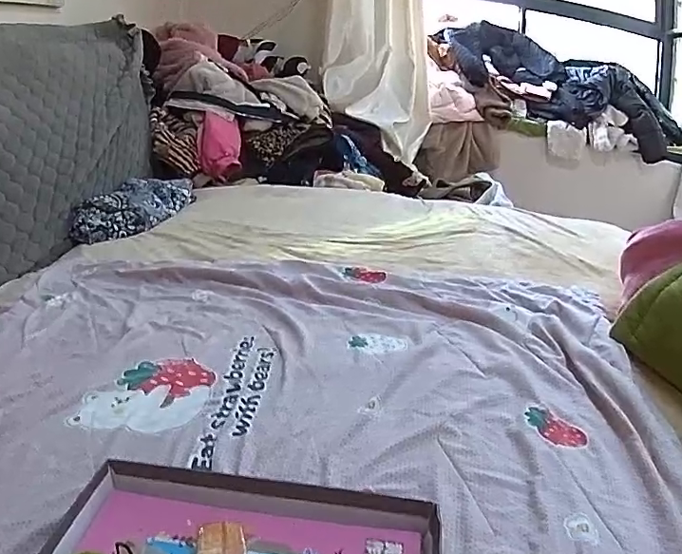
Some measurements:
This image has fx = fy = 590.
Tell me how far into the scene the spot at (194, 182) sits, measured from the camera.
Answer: Depth: 1.8m.
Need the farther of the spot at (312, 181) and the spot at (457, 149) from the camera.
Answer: The spot at (457, 149) lies farther out.
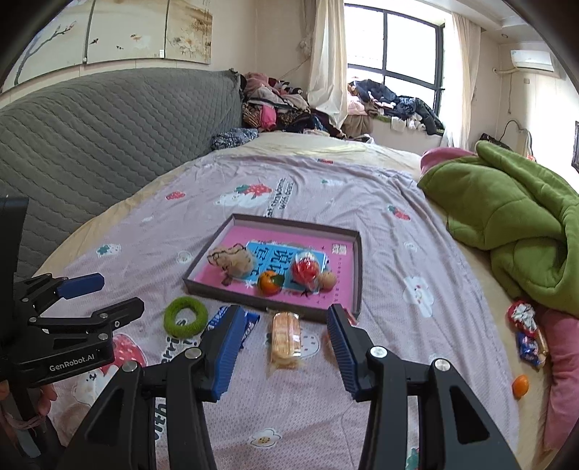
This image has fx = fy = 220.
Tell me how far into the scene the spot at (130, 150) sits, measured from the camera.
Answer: Depth: 0.7m.
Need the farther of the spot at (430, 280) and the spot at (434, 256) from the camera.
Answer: The spot at (434, 256) lies farther out.
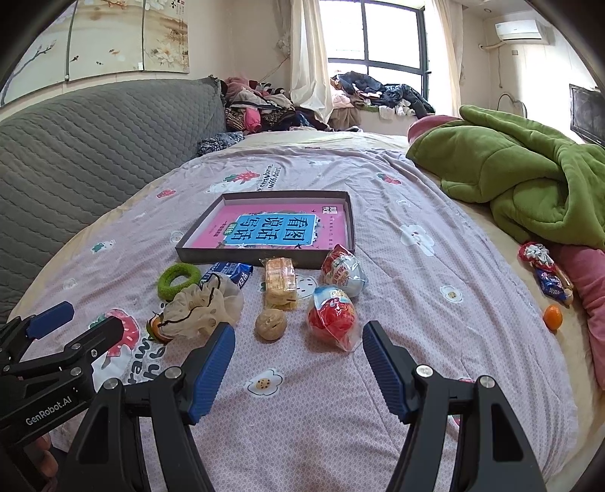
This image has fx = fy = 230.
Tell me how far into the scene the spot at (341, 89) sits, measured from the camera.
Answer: Depth: 2.2m.
